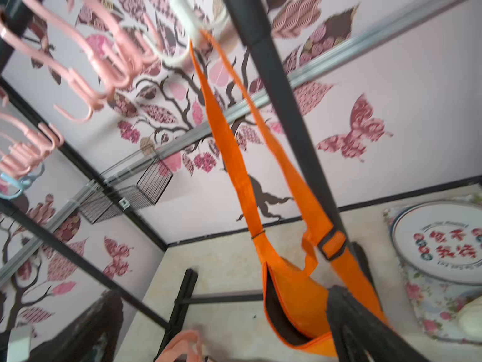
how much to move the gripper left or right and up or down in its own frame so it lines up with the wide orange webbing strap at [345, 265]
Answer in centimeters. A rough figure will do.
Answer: Right by 12 cm and down by 7 cm
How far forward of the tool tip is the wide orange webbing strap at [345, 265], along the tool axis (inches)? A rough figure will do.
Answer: 3 in
